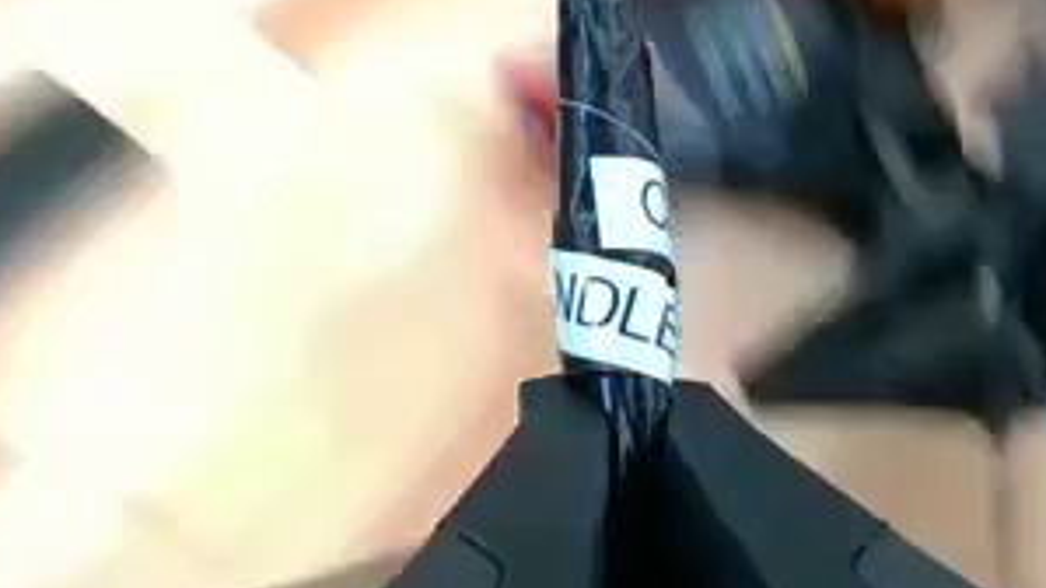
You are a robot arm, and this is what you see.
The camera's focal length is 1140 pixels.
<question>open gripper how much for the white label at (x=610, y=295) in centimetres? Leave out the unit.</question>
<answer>1.1</answer>
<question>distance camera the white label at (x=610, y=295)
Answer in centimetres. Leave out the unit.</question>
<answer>10.2</answer>
